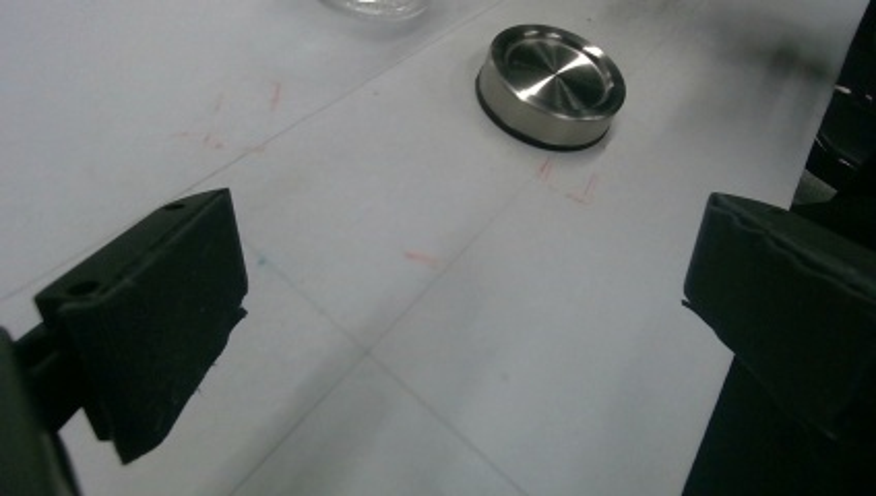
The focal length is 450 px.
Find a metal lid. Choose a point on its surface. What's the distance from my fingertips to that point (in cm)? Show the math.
Where the fingertips would meet: pixel (458, 228), depth ≈ 10.8 cm
Metal lid: pixel (552, 85), depth ≈ 21.6 cm
Forward = object depth − fingertip depth = 21.6 − 10.8 = 10.8 cm
Right of the fingertips ≈ 5.1 cm
Down from the fingertips ≈ -7.4 cm
Distance = √(forward² + right² + down²) = √(10.8² + 5.1² + (-7.4)²) = 14.1 cm
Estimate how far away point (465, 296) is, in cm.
16.9
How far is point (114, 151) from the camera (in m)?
0.170
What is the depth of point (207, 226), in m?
0.070
